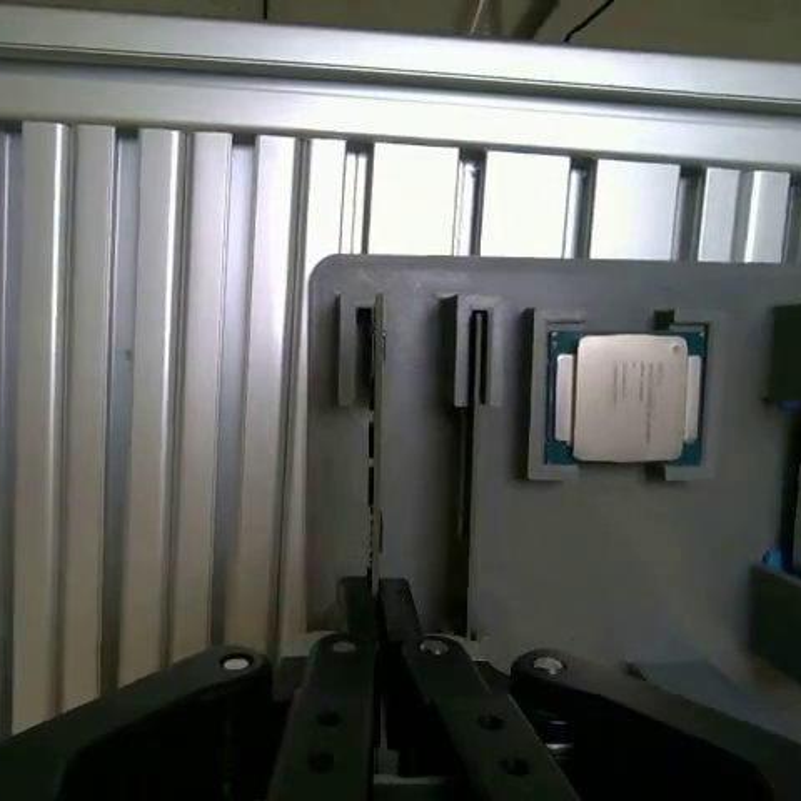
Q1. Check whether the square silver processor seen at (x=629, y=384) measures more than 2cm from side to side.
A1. Yes.

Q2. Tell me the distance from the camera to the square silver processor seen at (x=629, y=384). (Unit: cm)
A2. 21.3cm.

